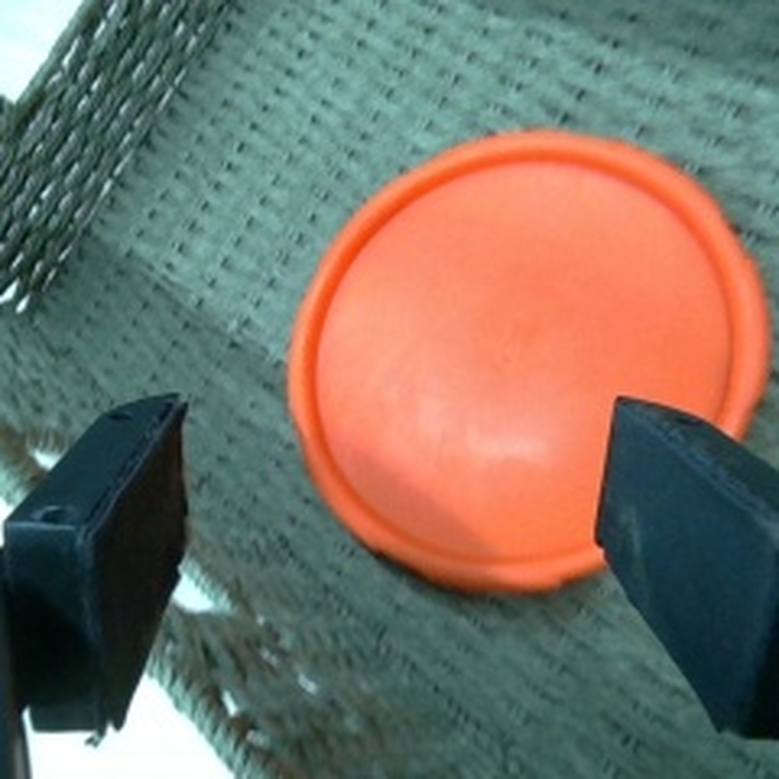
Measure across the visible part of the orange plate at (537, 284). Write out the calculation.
True size ≈ 14.7 cm
Opposite edges: (344, 518), (692, 187)
Apparent size = √((692 − 344)² + (518 − 187)²) = 480 px
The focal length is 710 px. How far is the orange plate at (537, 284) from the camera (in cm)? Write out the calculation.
Depth = focal length × true size ÷ apparent size = 710 × 14.7 ÷ 480 = 21.7 cm
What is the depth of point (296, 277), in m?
0.291
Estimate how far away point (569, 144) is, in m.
0.228
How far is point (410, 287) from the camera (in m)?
0.247
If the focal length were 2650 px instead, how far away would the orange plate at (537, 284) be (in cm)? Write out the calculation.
Depth = focal length × true size ÷ apparent size = 2650 × 14.7 ÷ 480 = 81.2 cm
